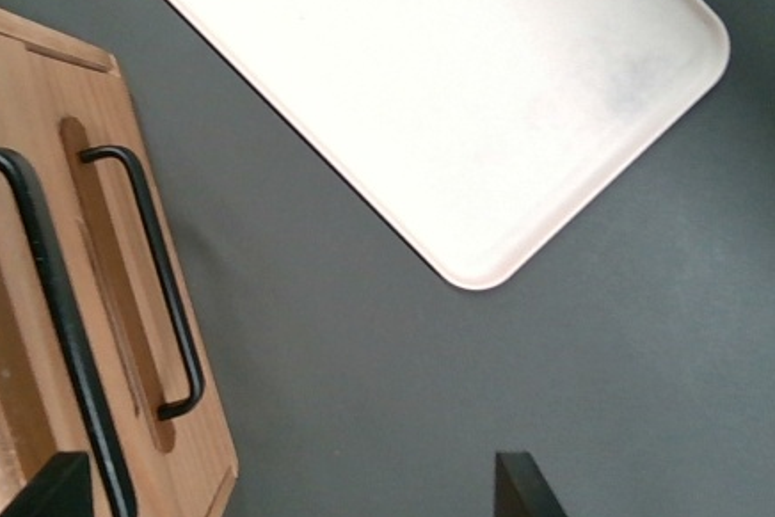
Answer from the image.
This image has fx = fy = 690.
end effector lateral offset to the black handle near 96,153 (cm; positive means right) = -13
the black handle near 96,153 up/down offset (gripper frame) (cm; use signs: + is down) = -7
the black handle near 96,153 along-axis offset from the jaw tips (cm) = 25
